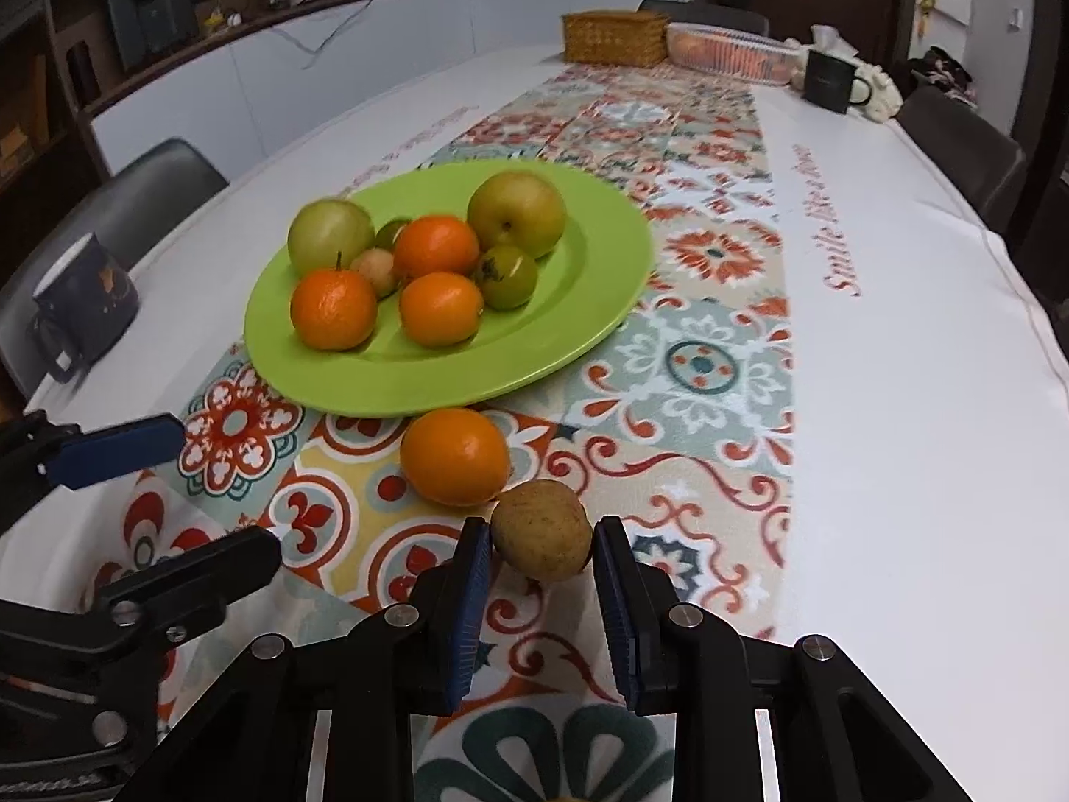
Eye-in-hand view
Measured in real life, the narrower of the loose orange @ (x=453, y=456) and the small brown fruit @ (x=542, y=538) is the small brown fruit.
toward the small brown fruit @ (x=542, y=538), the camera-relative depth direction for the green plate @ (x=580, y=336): closer
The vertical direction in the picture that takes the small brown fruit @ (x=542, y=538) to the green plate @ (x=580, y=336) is up.
